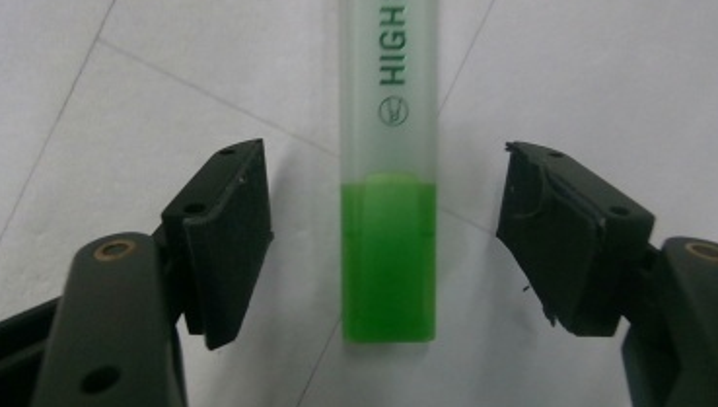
Taking depth into account, the highlighter at (388, 174) and the spot at (596, 236) are 0.052 metres apart.
The camera sees the highlighter at (388, 174) at a depth of 0.110 metres.
Compared with the spot at (596, 236), the spot at (65, 148) is farther from the lens by 0.043 metres.
The camera sees the spot at (92, 162) at a depth of 0.115 metres.
The depth of the spot at (528, 261) is 0.093 metres.
The depth of the spot at (650, 111) is 0.119 metres.
As far as I can tell, the spot at (483, 300) is 0.117 metres from the camera.
